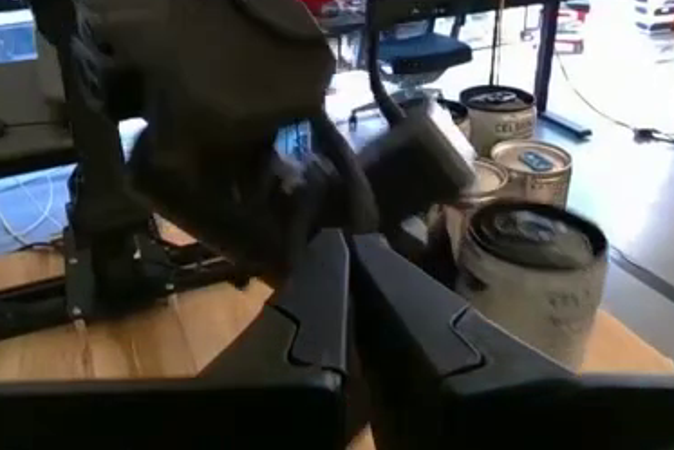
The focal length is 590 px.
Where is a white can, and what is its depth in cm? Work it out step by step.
Location: (503, 116)
Opposite edges: (470, 124), (533, 108)
Apparent size = sqrt((533 - 470)^2 + (124 - 108)^2) = 65 px
Physical size ≈ 4.7 cm
Distance = focal length * physical size / apparent size = 590 * 4.7 / 65 = 42.7 cm
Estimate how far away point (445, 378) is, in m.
0.058
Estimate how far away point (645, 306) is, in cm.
188.7
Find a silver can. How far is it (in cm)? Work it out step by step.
Location: (532, 261)
Opposite edges: (461, 253), (600, 300)
Apparent size = sqrt((600 - 461)^2 + (300 - 253)^2) = 147 px
Physical size ≈ 5.7 cm
Distance = focal length * physical size / apparent size = 590 * 5.7 / 147 = 22.9 cm
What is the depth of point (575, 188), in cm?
261.7
